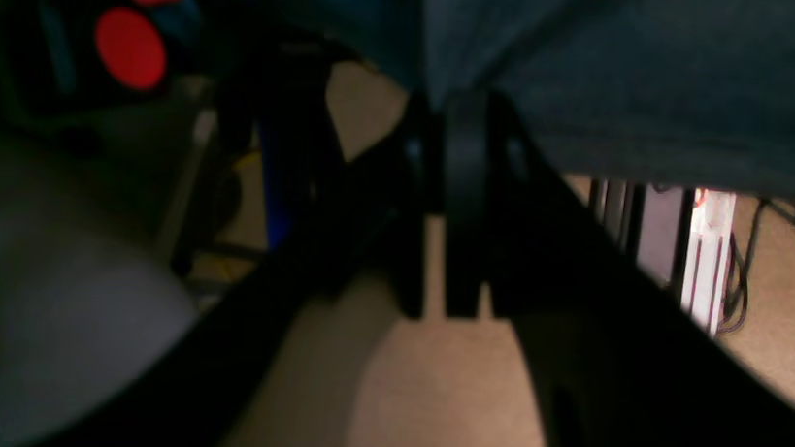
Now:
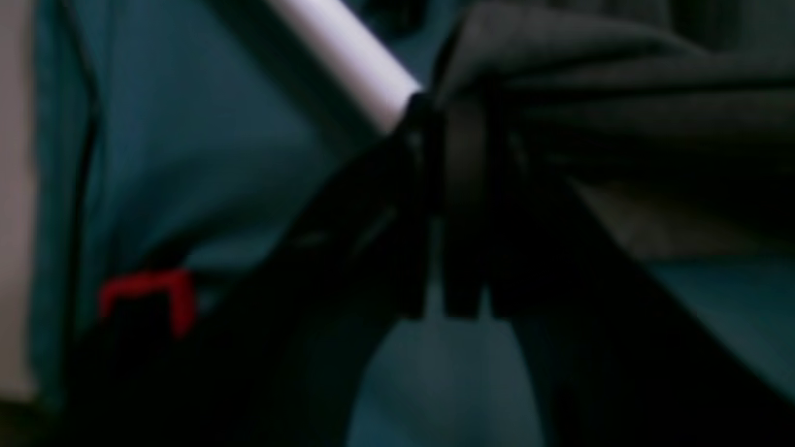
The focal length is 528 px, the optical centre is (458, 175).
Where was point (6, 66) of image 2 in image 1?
out of view
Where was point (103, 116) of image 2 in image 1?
out of view
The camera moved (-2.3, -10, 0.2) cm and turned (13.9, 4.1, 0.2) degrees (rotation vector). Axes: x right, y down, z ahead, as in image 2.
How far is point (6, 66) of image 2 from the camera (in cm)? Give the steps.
In image 1: out of view, so can't triangulate
Depth ≈ 18.8 cm
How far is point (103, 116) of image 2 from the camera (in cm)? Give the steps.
In image 1: out of view, so can't triangulate
Depth ≈ 17.8 cm
